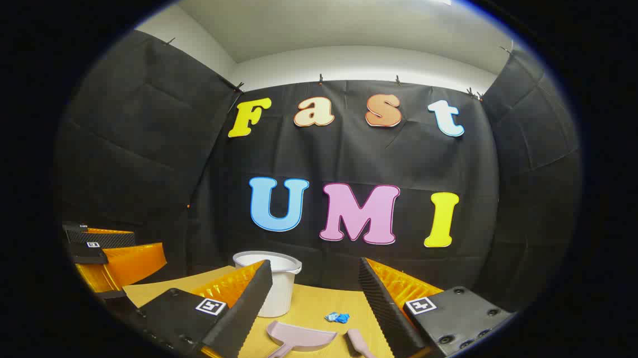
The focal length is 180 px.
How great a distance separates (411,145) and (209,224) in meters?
1.336

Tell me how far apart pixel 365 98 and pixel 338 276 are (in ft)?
3.940

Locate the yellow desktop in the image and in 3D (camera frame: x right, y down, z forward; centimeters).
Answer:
(313, 315), at (-1.6, 57.9, 48.4)

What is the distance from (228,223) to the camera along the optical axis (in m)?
0.984

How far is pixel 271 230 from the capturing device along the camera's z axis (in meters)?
0.919

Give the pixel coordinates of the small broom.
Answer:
(362, 345)

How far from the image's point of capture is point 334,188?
0.900 m

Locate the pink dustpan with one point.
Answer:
(298,337)

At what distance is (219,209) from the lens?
1.020 m

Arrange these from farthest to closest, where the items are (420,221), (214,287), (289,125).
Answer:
(289,125) > (420,221) > (214,287)

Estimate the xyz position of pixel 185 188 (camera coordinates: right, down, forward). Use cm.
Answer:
(-81.3, 6.0, 86.9)

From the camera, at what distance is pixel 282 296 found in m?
0.467

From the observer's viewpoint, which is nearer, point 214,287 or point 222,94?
point 214,287

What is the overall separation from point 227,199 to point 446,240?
1305mm

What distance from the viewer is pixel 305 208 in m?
0.907

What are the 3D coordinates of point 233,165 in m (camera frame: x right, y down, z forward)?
(-0.552, -0.105, 1.071)

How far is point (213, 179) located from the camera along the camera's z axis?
1074mm

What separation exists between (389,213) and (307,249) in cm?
45.5

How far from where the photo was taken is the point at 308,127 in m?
1.036

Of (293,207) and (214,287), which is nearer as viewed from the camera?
(214,287)
